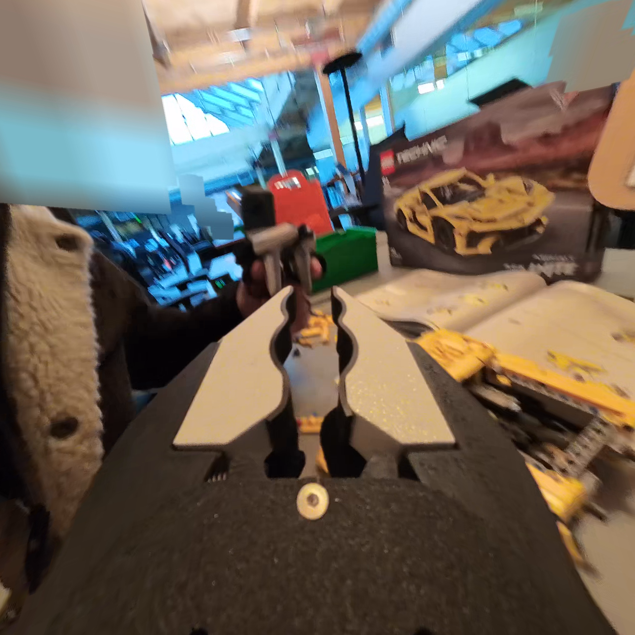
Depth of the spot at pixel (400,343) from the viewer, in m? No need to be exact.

0.09 m.

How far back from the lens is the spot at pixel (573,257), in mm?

375 mm.

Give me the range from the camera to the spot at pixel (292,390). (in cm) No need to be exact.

36 cm.

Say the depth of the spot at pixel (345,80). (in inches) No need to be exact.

101 in.

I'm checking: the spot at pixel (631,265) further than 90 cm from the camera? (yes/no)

No.

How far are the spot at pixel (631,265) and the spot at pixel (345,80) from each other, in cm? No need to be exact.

311 cm.

